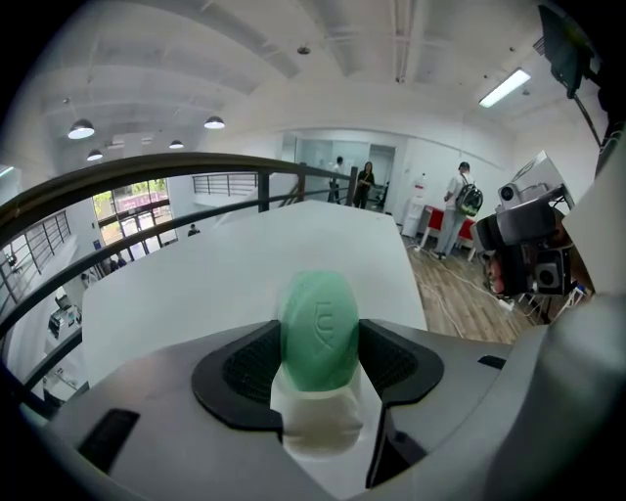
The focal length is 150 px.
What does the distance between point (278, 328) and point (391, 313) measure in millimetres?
202

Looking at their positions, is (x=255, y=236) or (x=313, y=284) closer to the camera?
(x=313, y=284)

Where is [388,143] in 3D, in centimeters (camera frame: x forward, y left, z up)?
(361.2, -216.1, 321.5)

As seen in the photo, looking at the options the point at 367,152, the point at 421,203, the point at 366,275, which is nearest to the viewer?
the point at 366,275

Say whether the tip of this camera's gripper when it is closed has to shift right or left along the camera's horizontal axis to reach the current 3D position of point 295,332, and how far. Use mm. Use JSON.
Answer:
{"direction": "left", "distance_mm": 20}

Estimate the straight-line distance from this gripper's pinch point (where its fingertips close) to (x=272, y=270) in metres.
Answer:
0.205

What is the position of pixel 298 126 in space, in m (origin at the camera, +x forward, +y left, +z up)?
(3.133, 0.459, 3.176)

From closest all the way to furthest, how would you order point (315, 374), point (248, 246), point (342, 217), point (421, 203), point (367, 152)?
point (315, 374) < point (248, 246) < point (342, 217) < point (421, 203) < point (367, 152)

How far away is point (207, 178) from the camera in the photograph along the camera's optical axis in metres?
5.098

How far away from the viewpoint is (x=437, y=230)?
2.317 metres

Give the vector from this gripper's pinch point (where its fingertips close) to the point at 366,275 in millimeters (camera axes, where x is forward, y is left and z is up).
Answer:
(194, -98, 0)

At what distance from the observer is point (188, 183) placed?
516.0cm

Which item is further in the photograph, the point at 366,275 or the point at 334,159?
the point at 334,159

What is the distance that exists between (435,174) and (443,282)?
241.5 cm

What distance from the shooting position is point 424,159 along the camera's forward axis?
246.0 centimetres

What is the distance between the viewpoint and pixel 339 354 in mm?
77

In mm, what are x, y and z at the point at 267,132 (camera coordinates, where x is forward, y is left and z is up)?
(3461, 1406, 3373)

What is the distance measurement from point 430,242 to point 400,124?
265.2cm

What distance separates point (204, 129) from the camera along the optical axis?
3919 millimetres

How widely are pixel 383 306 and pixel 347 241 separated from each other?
0.874 feet

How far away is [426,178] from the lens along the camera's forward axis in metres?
2.578

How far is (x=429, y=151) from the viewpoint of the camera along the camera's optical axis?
7.683 ft

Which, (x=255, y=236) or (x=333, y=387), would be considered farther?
(x=255, y=236)

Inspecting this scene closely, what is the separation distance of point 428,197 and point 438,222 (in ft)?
2.675

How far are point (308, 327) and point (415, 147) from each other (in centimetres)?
391.6

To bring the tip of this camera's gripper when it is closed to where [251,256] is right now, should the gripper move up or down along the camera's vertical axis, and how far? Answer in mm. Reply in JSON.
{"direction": "up", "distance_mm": 38}

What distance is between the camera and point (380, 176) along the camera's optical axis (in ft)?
15.560
